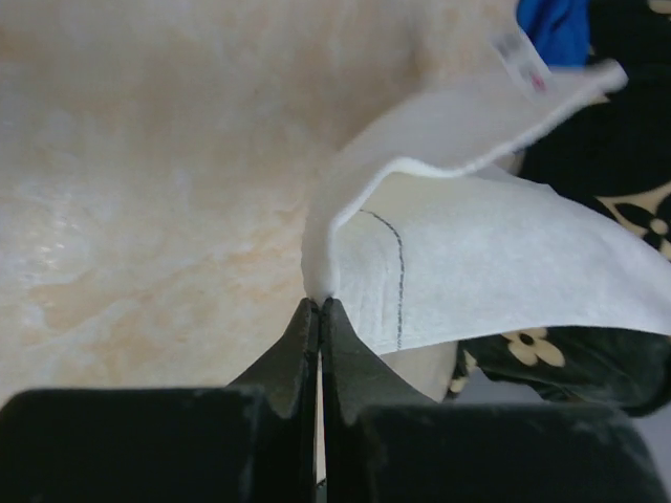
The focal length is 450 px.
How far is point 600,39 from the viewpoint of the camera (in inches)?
26.71

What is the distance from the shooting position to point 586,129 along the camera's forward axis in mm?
674

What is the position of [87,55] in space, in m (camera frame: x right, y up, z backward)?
(-0.100, 0.079, -0.177)

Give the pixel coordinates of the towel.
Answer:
[498, 262]

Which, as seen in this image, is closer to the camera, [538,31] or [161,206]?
[161,206]

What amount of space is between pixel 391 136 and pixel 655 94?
1.946 feet

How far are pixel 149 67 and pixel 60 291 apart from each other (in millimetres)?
109

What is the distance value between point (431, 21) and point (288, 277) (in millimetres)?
240

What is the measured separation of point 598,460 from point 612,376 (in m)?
0.79

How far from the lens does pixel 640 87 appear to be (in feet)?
2.09

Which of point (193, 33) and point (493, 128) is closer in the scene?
point (193, 33)

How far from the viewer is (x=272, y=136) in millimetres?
273

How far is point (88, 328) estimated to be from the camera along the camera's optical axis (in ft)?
0.72

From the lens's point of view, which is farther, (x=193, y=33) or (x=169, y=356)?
(x=169, y=356)

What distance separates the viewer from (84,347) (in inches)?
8.69

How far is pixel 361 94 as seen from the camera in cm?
33.1

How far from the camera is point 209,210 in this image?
25.4 cm

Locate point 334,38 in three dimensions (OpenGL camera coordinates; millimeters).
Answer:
(-1, 136, -288)
